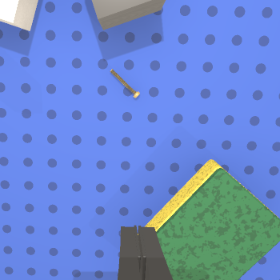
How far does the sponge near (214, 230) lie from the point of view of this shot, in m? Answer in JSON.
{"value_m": 0.199}
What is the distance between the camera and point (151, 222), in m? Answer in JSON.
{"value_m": 0.219}
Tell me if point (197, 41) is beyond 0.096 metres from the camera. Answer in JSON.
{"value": true}
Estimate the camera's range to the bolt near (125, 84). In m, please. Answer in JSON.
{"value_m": 0.203}
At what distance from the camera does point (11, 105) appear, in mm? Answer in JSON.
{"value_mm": 206}
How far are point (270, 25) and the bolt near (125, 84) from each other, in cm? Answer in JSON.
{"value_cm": 9.8}
